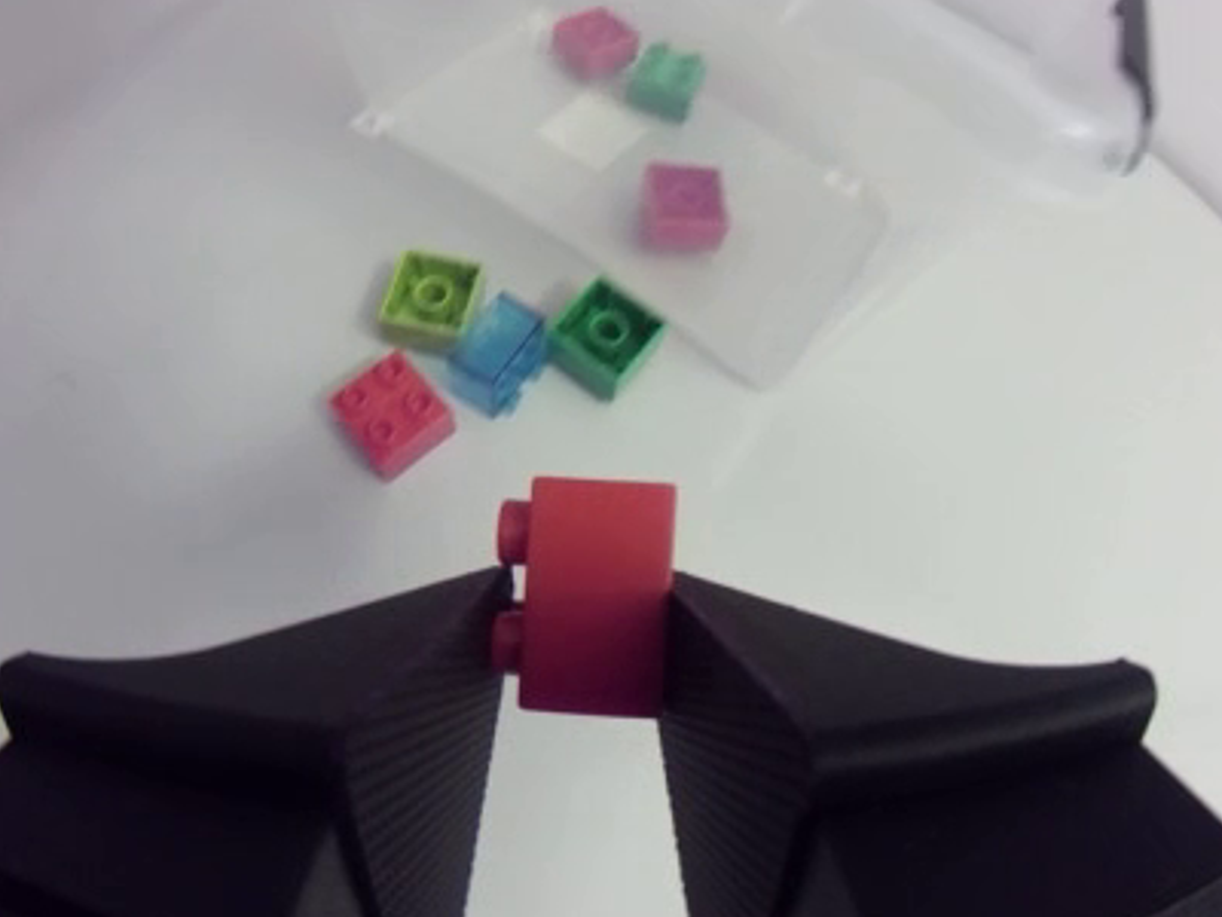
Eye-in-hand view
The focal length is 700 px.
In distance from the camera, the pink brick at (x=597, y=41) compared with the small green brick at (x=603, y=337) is closer.
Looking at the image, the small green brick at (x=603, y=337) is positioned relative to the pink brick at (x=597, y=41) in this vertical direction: down.
